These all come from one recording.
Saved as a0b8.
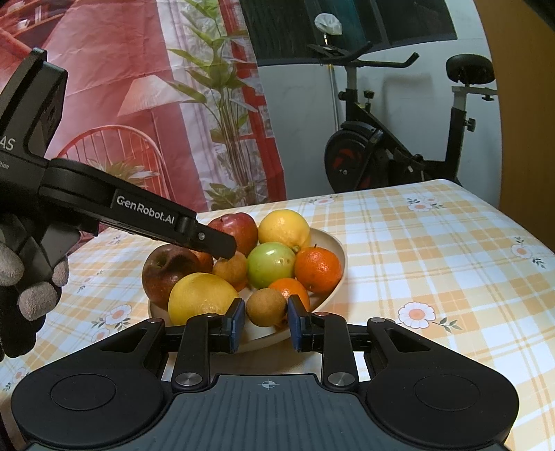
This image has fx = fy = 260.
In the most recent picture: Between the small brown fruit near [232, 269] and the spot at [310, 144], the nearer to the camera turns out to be the small brown fruit near [232, 269].
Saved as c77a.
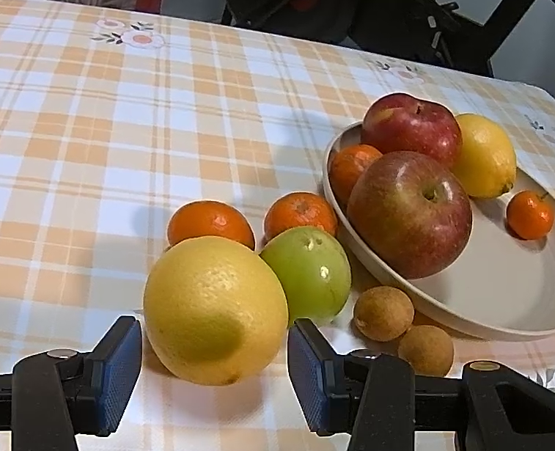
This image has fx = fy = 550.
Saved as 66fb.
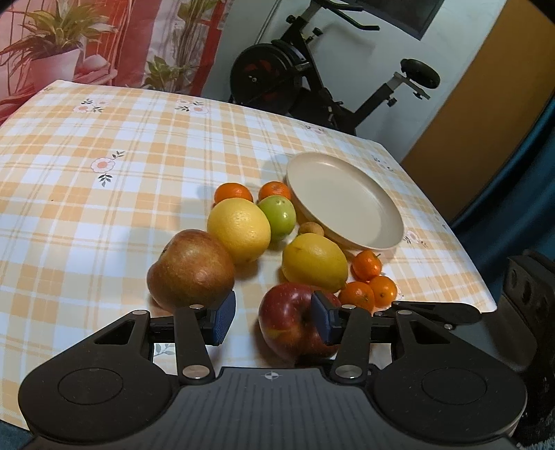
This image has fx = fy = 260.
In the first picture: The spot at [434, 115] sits thirty-eight inches from the camera.
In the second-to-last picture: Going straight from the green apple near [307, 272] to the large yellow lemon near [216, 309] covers two inches.
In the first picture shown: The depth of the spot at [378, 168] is forty-five inches.
